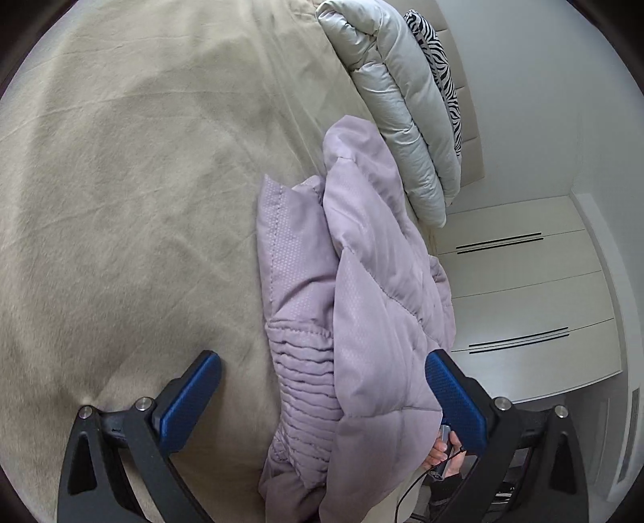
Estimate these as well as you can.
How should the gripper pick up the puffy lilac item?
Pinch a thick fold gently, then lift slowly.
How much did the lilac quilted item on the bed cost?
I can't tell its price from a photo.
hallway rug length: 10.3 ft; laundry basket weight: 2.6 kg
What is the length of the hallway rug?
10.3 ft
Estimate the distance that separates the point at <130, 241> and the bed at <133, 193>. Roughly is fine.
around 18 mm
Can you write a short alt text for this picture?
A gripper with blue pads reaches toward a lilac quilted item lying on a beige bed.
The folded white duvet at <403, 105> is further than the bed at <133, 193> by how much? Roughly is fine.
around 505 mm
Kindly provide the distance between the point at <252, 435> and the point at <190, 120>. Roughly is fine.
around 169 mm
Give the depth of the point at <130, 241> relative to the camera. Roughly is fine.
around 71 mm
